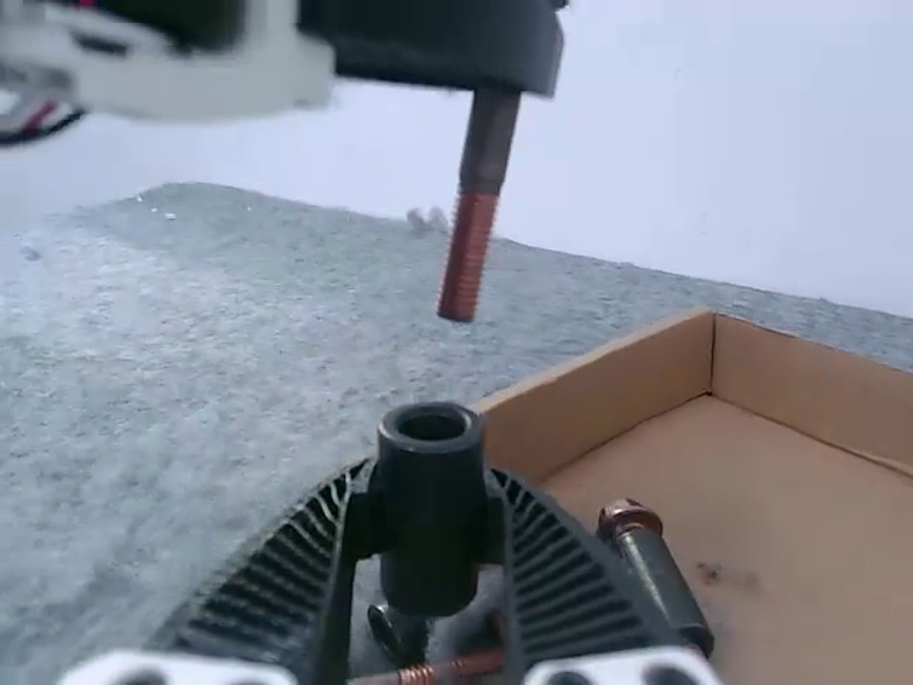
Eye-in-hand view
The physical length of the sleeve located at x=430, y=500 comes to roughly 4.0 cm.
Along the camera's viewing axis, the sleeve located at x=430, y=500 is 11.0 cm out.
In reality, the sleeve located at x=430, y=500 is 2.0 cm wide.
